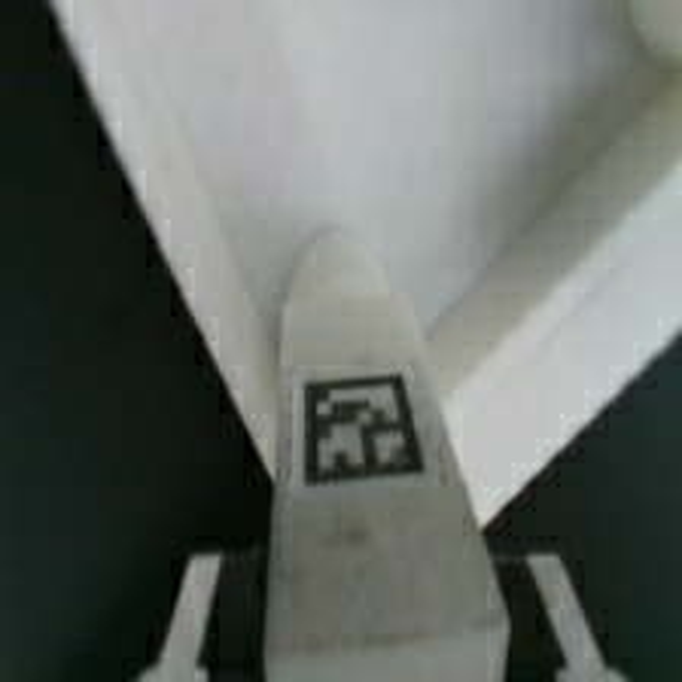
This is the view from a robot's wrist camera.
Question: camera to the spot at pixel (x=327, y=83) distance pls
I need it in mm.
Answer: 137 millimeters from the camera.

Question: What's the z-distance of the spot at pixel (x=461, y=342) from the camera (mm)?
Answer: I'd estimate 141 millimeters.

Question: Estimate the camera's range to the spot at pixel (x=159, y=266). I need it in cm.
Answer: Roughly 14.5 centimeters from the viewpoint.

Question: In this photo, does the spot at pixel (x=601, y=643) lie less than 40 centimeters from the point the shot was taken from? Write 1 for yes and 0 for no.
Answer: 1

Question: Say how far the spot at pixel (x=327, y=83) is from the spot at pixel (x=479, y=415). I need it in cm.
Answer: roughly 6.8 centimeters

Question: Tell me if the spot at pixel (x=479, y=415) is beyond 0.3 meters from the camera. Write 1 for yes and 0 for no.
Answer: 0

